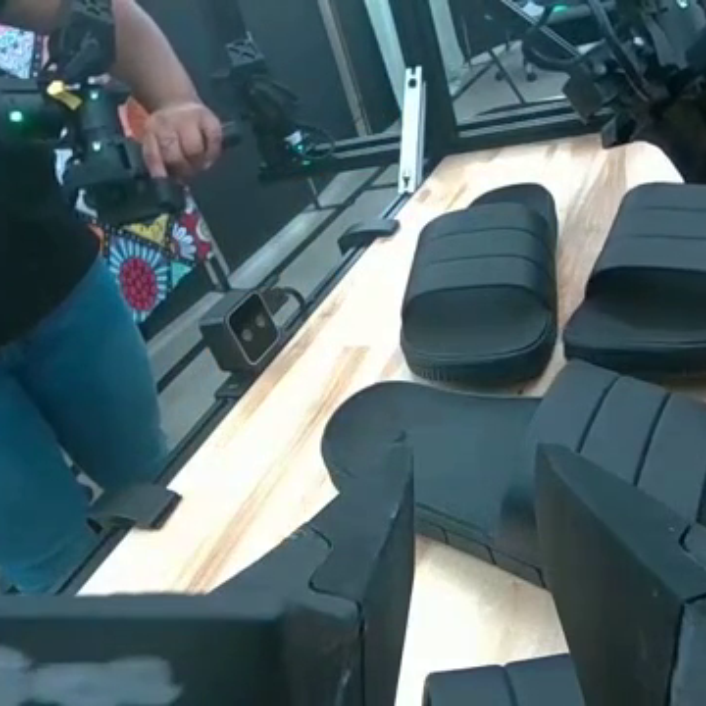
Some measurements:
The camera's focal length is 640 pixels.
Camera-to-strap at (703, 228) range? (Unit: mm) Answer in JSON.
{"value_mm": 351}

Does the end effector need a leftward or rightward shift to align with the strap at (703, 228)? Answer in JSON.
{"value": "right"}

